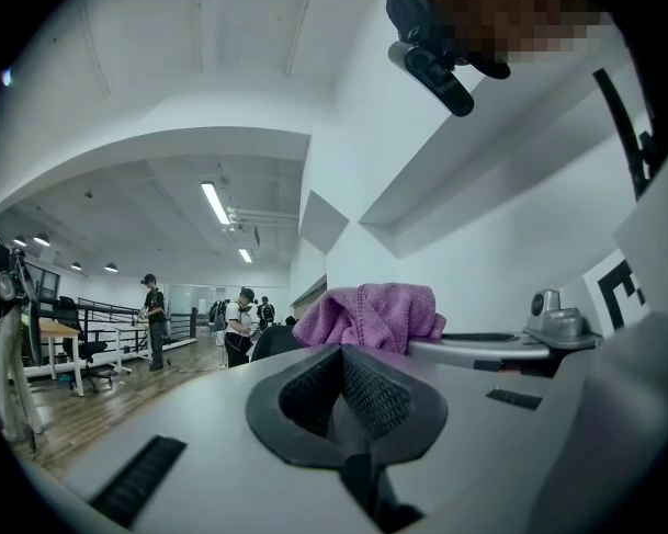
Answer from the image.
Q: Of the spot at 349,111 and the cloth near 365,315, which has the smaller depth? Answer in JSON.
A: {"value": "cloth near 365,315"}
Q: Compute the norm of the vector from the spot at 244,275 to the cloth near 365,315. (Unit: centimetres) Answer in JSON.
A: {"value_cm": 541.1}
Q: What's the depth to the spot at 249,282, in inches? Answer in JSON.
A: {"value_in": 187.7}
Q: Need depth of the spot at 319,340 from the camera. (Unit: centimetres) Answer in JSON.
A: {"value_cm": 14.4}
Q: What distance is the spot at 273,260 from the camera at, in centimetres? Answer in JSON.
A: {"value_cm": 512.7}
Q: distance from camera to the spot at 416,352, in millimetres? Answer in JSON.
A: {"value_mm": 117}
